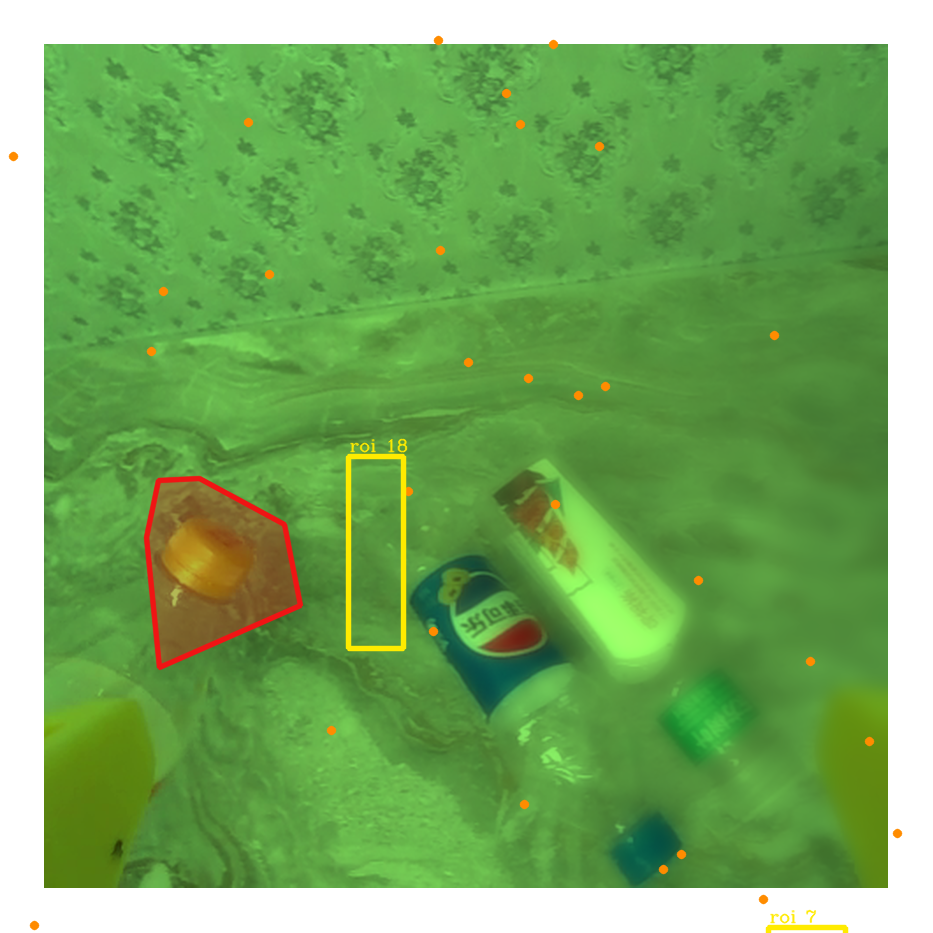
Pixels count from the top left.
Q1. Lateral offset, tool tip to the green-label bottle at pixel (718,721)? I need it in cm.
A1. 10.9 centimeters right

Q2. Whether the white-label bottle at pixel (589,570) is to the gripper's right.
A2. Yep

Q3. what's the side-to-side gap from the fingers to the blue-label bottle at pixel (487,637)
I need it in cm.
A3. 0.5 centimeters right

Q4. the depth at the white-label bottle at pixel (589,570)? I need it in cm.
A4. 34.4 centimeters

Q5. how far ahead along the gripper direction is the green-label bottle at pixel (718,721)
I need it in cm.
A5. 16.2 centimeters

